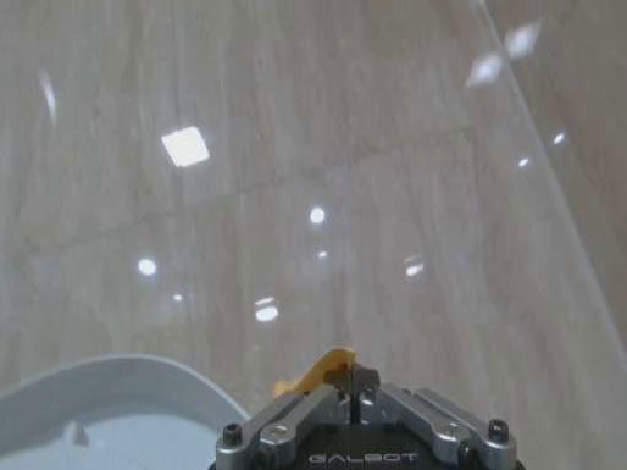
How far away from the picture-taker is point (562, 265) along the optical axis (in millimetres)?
530

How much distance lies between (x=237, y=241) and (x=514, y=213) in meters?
0.41

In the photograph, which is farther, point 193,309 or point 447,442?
point 193,309

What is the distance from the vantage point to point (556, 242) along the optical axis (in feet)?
1.77

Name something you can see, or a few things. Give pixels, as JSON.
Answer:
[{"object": "yellow strap", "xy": [326, 368]}]

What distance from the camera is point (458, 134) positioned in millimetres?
608

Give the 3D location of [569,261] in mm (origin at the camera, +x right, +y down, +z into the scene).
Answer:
(363, 28, 531)

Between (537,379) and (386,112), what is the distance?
367 millimetres

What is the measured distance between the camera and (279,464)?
0.13 metres

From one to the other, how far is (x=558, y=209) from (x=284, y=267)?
1.328 ft

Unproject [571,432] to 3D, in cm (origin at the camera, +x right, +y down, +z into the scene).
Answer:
(32.7, 18.7, 46.4)

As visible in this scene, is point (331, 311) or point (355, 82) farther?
point (355, 82)

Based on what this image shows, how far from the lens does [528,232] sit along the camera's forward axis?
1.799 ft

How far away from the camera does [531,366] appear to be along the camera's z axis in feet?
1.62

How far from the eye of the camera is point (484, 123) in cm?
61.0

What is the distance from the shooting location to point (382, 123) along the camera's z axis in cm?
62.6

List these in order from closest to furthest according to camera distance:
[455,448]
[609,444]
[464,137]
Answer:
[455,448], [609,444], [464,137]

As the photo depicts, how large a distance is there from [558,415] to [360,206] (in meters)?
0.34
